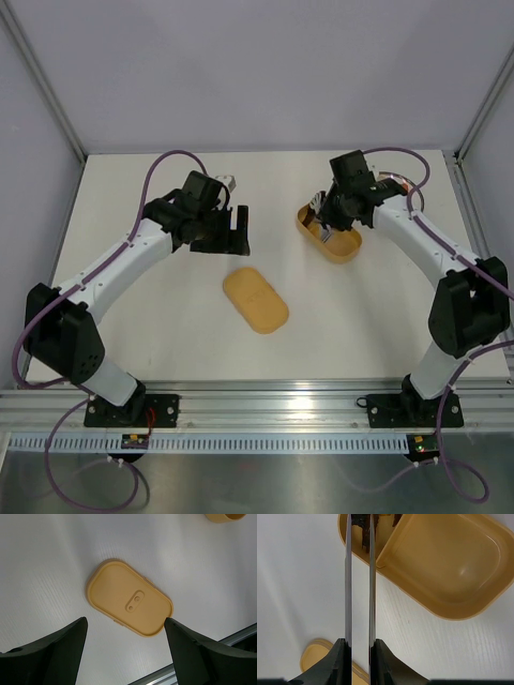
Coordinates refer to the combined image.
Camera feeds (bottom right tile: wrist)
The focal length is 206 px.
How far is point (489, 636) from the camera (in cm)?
24.9
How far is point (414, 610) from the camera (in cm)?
27.6
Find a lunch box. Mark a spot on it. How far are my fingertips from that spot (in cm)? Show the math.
Where the fingertips would meet: at (361, 644), depth ≈ 14.9 cm
Lunch box: at (487, 602), depth ≈ 20.5 cm
Forward = object depth - fingertip depth = 20.5 - 14.9 = 5.6 cm
Right of the fingertips ≈ 12.7 cm
Down from the fingertips ≈ -3.5 cm
Straight-line distance = √(forward² + right² + down²) = √(5.6² + 12.7² + (-3.5)²) = 14.3 cm
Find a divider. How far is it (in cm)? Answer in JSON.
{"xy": [397, 525], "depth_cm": 21.8}
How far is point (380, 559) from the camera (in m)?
0.242
